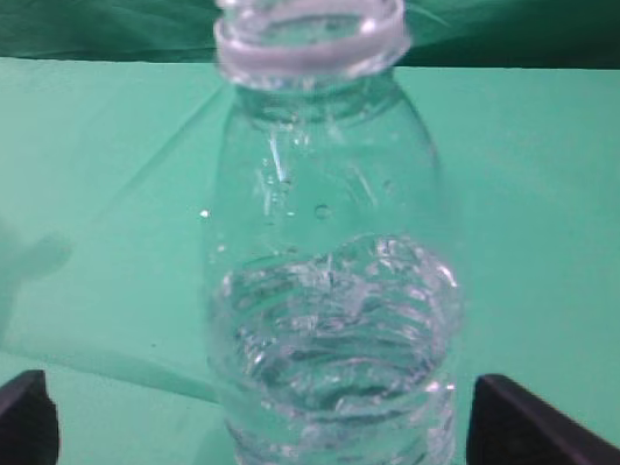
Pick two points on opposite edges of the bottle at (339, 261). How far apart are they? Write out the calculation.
True size ≈ 13.0 cm
Endpoints: (205, 261), (450, 261)
Size in pixels = 450 − 205 = 245 px
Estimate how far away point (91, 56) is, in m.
0.62
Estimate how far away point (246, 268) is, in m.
0.31
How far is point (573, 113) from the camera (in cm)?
37.9
